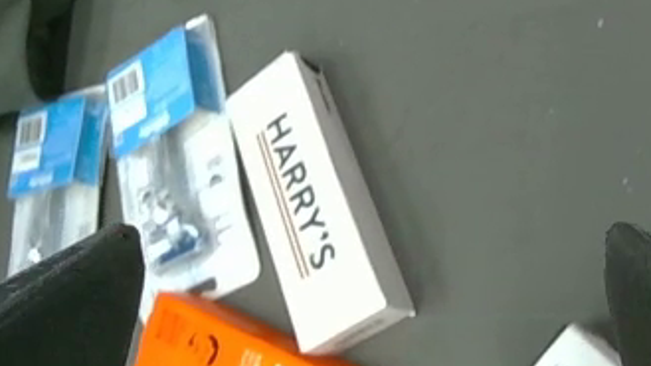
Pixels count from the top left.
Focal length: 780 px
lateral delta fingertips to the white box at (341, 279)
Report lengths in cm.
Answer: Close to 2.2 cm left.
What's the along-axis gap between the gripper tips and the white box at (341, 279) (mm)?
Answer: About 120 mm, forward only.
